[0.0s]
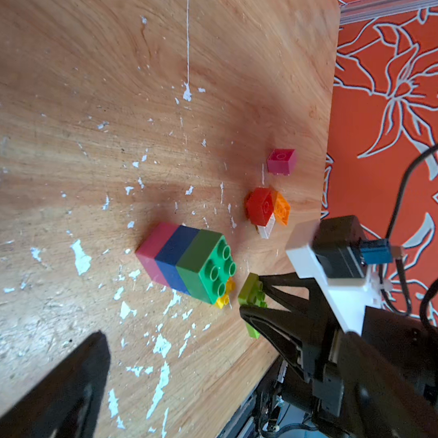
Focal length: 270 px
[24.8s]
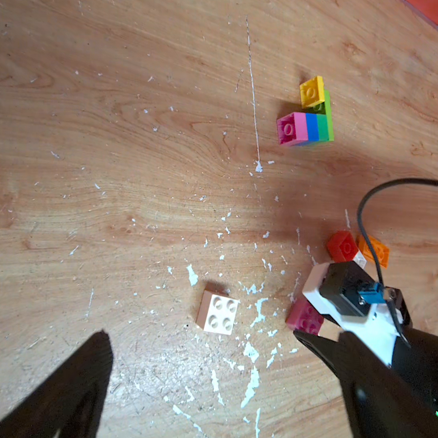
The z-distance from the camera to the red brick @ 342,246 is 39cm.
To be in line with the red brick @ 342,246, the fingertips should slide 17cm to the right.
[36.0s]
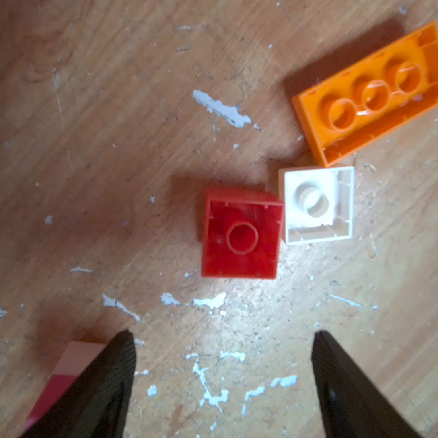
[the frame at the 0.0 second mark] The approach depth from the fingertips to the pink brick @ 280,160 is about 28cm.
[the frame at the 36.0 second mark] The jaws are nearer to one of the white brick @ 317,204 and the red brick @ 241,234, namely the red brick.
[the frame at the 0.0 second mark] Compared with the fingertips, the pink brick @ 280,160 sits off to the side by 8cm to the right.
